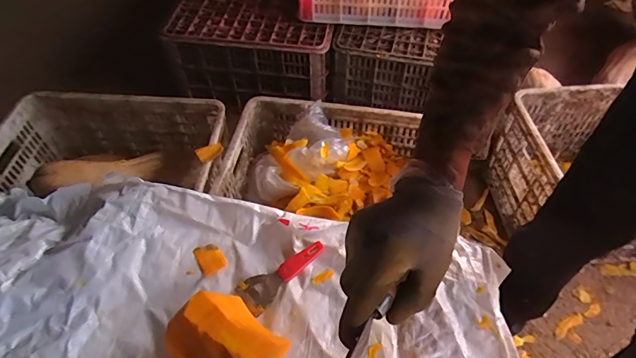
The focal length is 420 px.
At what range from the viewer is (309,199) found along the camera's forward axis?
1019mm

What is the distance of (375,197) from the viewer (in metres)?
1.056

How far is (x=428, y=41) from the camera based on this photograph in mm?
1213

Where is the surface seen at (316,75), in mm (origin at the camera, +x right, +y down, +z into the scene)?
(-5, -319, 1278)

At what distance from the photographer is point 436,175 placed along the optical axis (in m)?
0.361

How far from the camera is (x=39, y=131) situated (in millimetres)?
1027

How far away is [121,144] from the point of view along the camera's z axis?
1.149 meters

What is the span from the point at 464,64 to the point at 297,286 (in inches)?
16.60

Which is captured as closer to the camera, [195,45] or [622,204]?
[622,204]

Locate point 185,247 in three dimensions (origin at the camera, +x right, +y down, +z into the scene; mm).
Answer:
(-210, 109, 659)

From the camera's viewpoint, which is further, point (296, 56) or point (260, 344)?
point (296, 56)

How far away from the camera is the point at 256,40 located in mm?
1236

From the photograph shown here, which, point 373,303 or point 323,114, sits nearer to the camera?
point 373,303

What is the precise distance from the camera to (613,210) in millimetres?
566

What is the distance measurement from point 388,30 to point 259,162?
575 millimetres

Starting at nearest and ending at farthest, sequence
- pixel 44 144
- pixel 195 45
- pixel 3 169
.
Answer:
pixel 3 169
pixel 44 144
pixel 195 45

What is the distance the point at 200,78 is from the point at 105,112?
1.337ft

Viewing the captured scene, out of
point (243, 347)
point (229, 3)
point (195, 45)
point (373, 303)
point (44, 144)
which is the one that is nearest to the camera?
point (373, 303)

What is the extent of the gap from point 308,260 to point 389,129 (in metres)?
0.541

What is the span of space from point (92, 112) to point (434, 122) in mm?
929

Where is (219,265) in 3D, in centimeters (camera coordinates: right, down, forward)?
(-15.7, 13.7, 65.8)

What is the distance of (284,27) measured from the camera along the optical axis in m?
1.298

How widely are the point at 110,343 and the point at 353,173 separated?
0.658m
